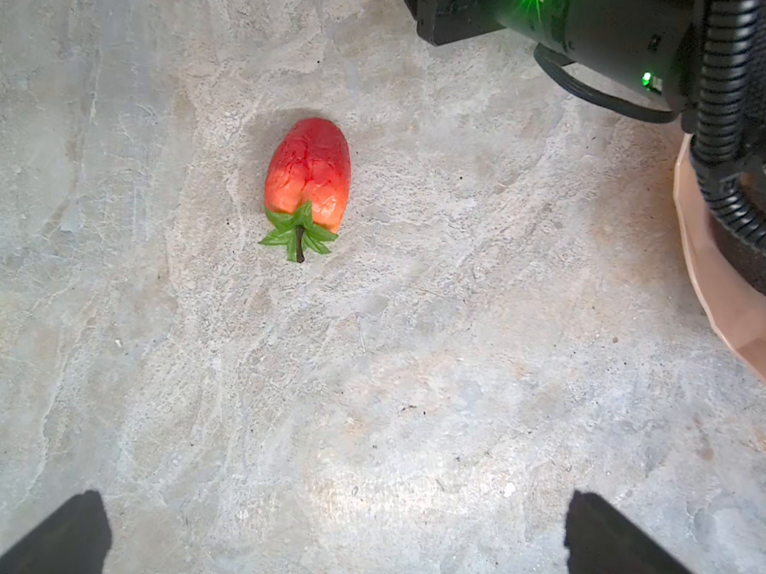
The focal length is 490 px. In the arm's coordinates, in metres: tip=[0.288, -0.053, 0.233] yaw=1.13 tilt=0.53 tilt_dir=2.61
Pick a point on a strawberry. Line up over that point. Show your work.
Strawberry: at (310, 176)
Spot straight below the gripper: (318, 335)
Gap right in the picture ≈ -0.006 m
Gap up in the picture ≈ 0.088 m
Picture right, in the arm's axes = (cos(yaw), sin(yaw)) = (cos(1.13), sin(1.13)) = (0.427, 0.904)
Picture up, in the arm's axes = (-sin(yaw), cos(yaw)) = (-0.904, 0.427)
Move = gap right × picture right + gap up × picture up = -0.006 × (0.427, 0.904) + 0.088 × (-0.904, 0.427) = (-0.082, 0.032) m
New position = tip + move = (0.288, -0.053) + (-0.082, 0.032) = (0.206, -0.021) m
Length of the move = √((-0.082)² + 0.032²) = 0.088 m
Lined up before moving (within 0.02 m)? 0.088 ≥ 0.02, so no
